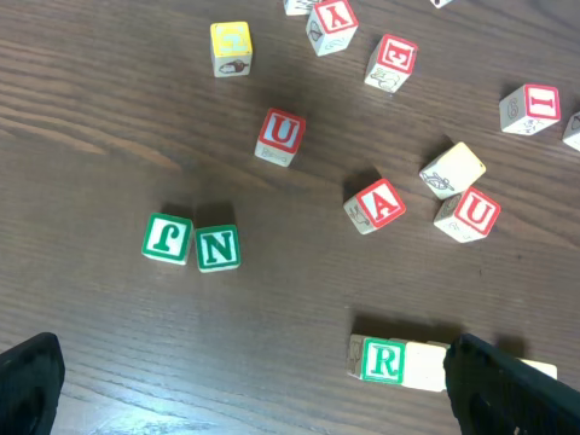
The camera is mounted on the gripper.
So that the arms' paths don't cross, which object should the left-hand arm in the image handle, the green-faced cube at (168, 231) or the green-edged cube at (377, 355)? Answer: The green-faced cube.
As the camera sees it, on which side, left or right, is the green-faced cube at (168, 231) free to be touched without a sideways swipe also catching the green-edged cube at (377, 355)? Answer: Left.
